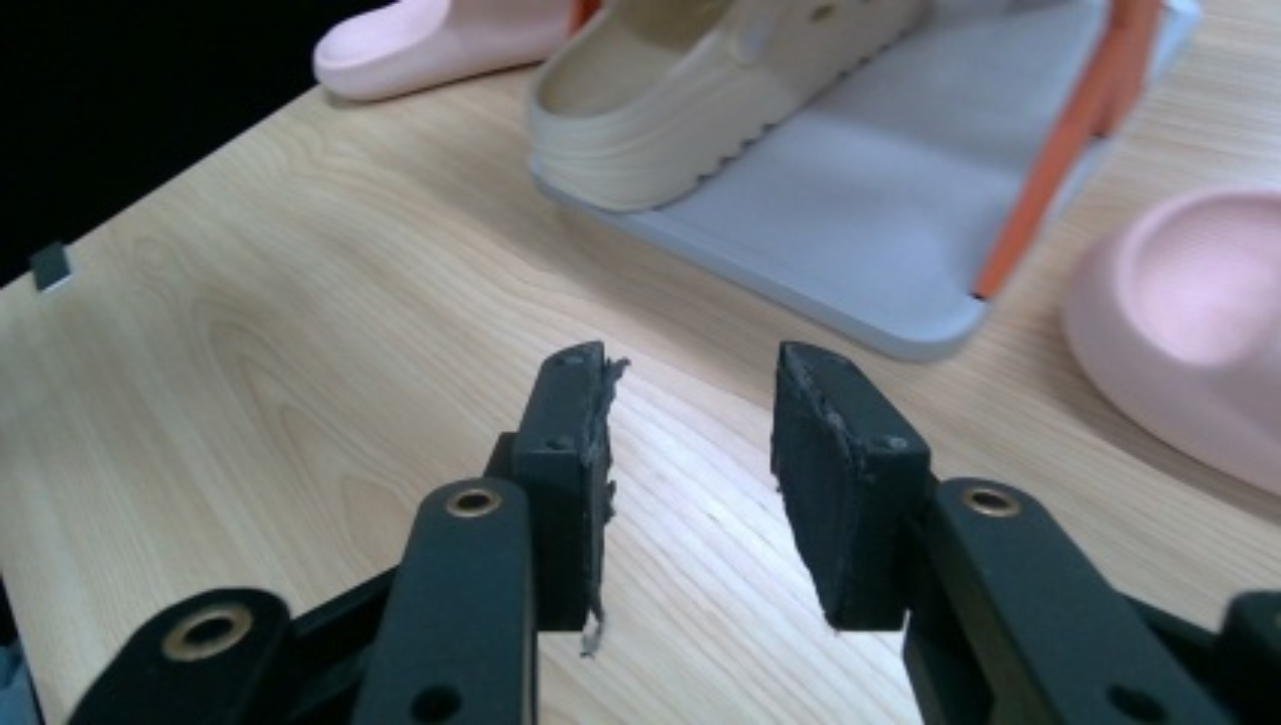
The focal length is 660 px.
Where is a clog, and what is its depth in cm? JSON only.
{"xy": [1170, 309], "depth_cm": 20.0}
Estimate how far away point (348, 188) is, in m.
0.396
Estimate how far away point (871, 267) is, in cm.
26.2
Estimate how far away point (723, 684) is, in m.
0.195
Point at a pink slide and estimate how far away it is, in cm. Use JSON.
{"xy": [421, 43], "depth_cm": 42.5}
